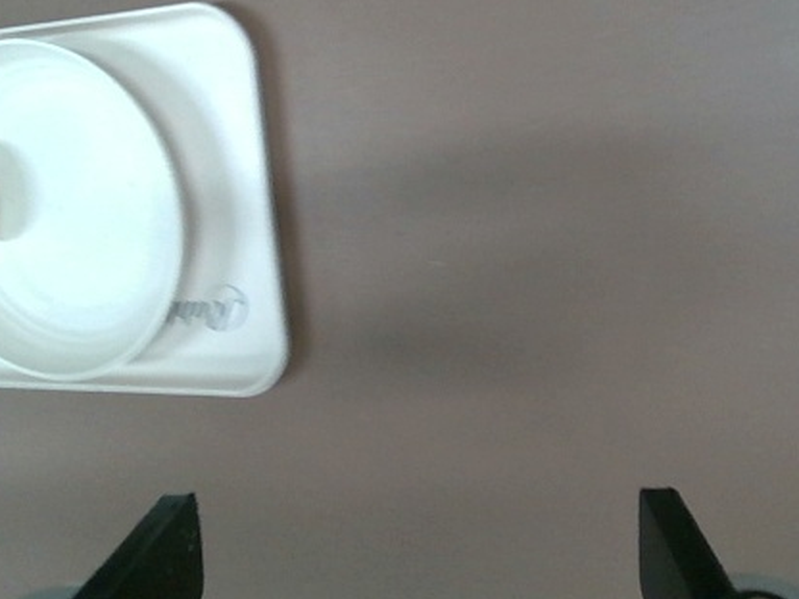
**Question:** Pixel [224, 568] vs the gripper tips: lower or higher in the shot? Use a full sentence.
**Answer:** In the shot, pixel [224, 568] appears lower than the gripper tips.

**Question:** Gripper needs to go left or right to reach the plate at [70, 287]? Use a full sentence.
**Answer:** To reach the plate at [70, 287], the hand has to go left.

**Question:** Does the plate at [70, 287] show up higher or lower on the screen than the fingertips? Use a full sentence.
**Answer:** The plate at [70, 287] is higher in the image.

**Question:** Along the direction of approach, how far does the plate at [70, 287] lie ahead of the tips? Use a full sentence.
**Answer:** The fingertips would draw even with the plate at [70, 287] after a forward move of 29.5 centimetres.

